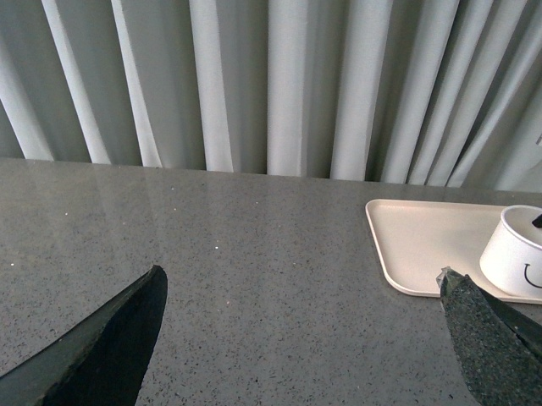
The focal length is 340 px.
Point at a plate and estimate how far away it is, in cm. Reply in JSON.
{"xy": [423, 245], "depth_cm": 50.3}
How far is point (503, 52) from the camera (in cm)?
51.3
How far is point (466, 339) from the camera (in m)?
0.086
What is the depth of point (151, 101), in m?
0.622
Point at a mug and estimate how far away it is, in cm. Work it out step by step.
Position in the image: (514, 255)
Opposite edges: (510, 206), (510, 294)
Apparent span = 294 − 206 = 88 px
Real span ≈ 11.2 cm
Depth = focal length × real span ÷ apparent span = 340 × 11.2 ÷ 88 = 43.3 cm
